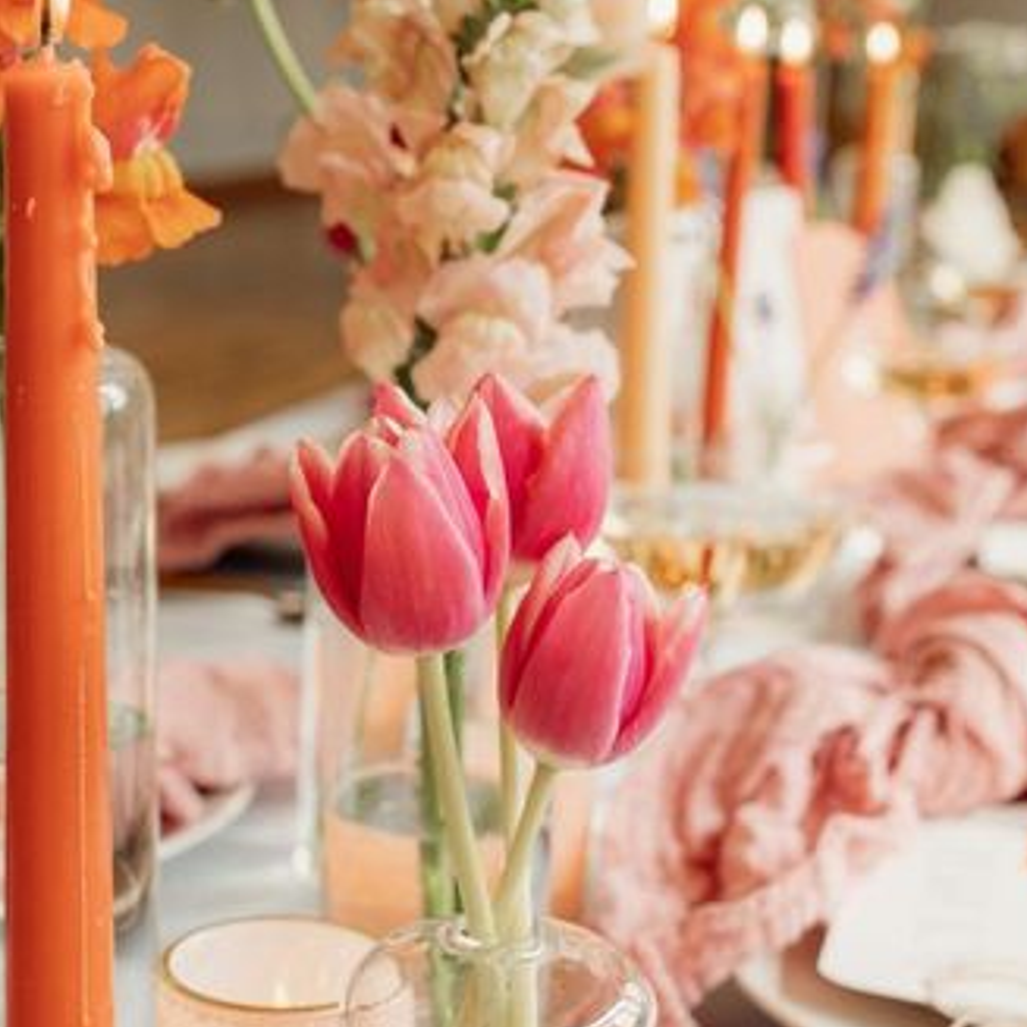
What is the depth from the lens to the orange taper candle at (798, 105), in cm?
164.0
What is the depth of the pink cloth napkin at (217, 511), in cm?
153.0
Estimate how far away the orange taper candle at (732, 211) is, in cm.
140.6
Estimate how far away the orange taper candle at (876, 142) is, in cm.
193.8
